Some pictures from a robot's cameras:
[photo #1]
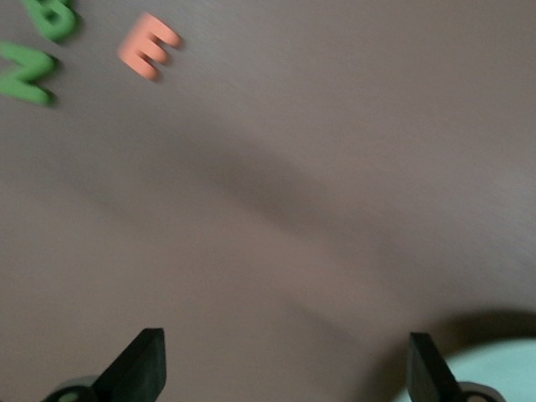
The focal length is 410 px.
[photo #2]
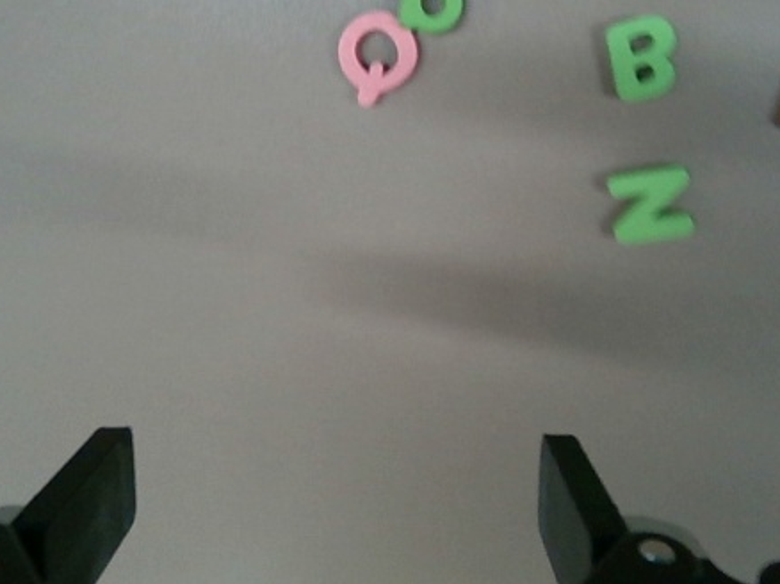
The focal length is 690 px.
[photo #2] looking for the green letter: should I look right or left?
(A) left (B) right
(B) right
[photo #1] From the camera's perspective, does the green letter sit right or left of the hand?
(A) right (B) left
(B) left
